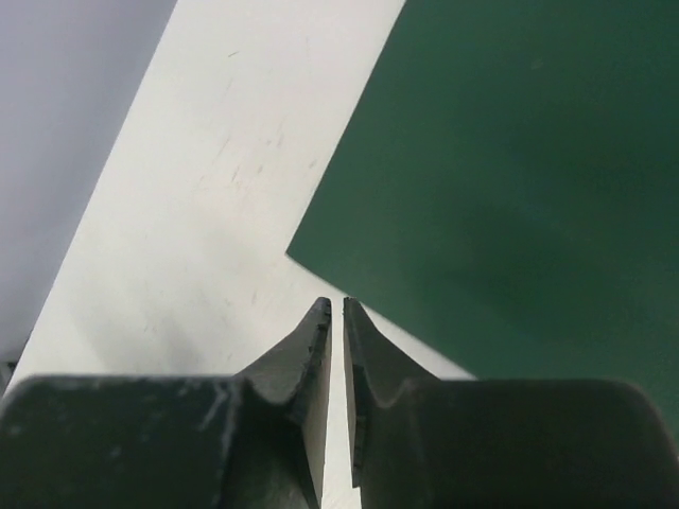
| the dark green placemat at [493, 207] lateral side | right |
| TCP to the dark green placemat at [493, 207] along tool axis | 7.6 centimeters |
